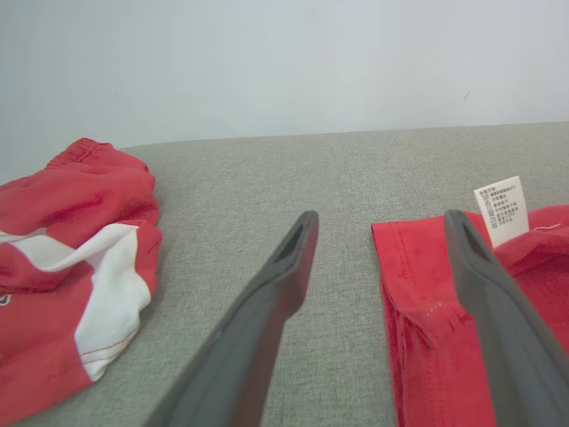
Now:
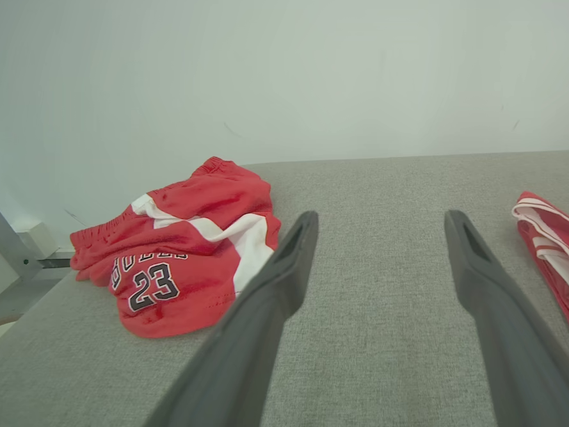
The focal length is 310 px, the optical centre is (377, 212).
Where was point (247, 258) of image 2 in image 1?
[99, 297]
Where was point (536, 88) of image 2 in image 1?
[489, 54]
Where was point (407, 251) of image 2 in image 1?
[342, 264]
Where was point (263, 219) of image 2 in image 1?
[134, 231]
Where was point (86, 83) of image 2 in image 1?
out of view
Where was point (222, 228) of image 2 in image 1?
[73, 247]
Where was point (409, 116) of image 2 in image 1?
[350, 83]
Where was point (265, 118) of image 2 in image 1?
[170, 86]
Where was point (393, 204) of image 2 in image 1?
[326, 197]
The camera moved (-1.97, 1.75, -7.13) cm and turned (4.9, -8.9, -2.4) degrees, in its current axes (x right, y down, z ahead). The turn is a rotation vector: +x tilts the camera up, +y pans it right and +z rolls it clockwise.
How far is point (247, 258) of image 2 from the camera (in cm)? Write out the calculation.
Same point in image 1: (99, 297)
Lens distortion: too large to triangulate
Depth by eye: about 24.6 cm
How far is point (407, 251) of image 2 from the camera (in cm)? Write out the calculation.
Same point in image 1: (342, 264)
Lens distortion: small
Corrected for the turn = (342, 264) rotated by (-4.9, 8.9, 2.4) degrees = (387, 291)
Disparity in y = 291 - 251 = 40 px
Pixels from centre = 291 - 212 = 79 px
Depth = (focal length * move down - pixels from centre * move ahead) / disparity = (310 * 1.75 - 79 * (-7.13)) / 40 = (542.5 - (-563.27)) / 40 = 1105.77 / 40 = 27.6 cm
